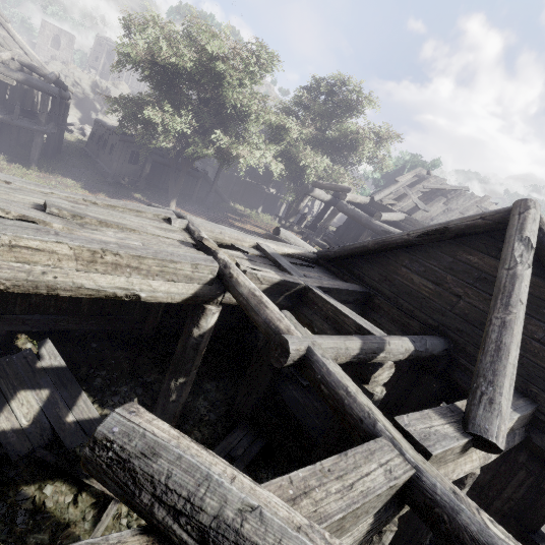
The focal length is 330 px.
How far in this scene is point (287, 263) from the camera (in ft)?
26.4

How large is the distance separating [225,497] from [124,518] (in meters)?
5.66

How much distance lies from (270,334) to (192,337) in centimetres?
226

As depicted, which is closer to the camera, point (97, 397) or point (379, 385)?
point (379, 385)

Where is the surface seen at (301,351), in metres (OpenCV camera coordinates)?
(0.38, 1.02, 4.32)

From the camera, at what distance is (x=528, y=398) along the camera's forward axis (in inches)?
238

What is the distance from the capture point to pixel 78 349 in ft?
25.5

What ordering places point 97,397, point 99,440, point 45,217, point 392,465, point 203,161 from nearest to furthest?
1. point 99,440
2. point 392,465
3. point 45,217
4. point 97,397
5. point 203,161

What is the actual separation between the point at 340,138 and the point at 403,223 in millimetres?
9654

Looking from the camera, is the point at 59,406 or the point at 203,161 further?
the point at 203,161

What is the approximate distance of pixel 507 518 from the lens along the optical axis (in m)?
6.41

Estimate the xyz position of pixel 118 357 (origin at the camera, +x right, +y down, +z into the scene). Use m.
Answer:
(-3.85, 2.10, 8.14)

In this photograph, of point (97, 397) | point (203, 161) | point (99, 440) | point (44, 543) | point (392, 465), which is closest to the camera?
point (99, 440)

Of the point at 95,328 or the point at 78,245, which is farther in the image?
the point at 95,328

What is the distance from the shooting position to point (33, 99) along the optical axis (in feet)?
74.3

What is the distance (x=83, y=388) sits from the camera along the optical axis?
722 cm

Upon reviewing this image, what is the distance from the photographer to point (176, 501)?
1.74 m

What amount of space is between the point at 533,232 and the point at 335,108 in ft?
64.7

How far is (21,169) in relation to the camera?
17.6 m

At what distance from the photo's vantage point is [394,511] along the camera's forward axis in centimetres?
317

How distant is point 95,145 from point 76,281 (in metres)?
27.5

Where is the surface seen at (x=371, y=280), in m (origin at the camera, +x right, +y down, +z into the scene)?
(2.70, 0.19, 8.94)

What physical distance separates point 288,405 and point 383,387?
284cm
